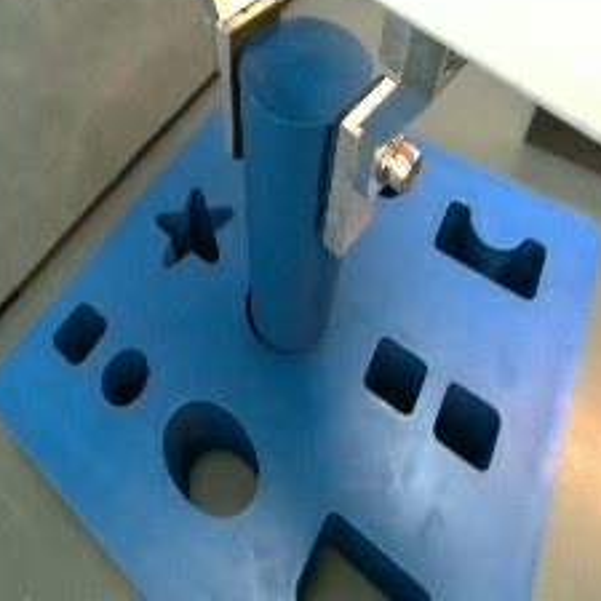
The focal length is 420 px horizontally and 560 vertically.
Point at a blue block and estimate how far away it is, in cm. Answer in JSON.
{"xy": [420, 439], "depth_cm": 17.2}
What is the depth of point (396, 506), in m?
0.161
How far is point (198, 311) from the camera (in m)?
0.209
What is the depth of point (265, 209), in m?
0.140
